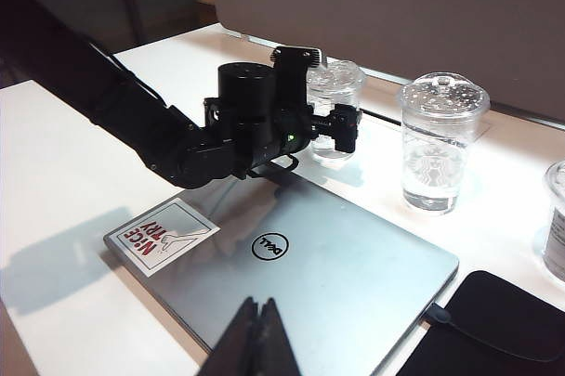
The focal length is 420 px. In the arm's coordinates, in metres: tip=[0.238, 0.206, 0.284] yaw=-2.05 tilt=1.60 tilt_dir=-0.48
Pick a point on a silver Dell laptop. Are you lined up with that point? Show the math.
Silver Dell laptop: at (350, 280)
Spot straight below the gripper: below the picture
Offset right in the picture ~ 0.044 m
Offset up in the picture ~ 0.229 m
Picture right, in the arm's axes = (cos(yaw), sin(yaw)) = (cos(-2.05), sin(-2.05)) = (-0.461, -0.887)
Picture up, in the arm's axes = (-sin(yaw), cos(yaw)) = (0.887, -0.461)
Move = offset right * picture right + offset up * picture up = 0.044 * (-0.461, -0.887) + 0.229 * (0.887, -0.461) = (0.183, -0.145) m
Goal = tip + move = (0.238, 0.206) + (0.183, -0.145) = (0.421, 0.061) m
Distance to move = sqrt(0.183**2 + (-0.145)**2) = 0.233 m
Lined up (within 0.02 m)? 0.233 >= 0.02, so no
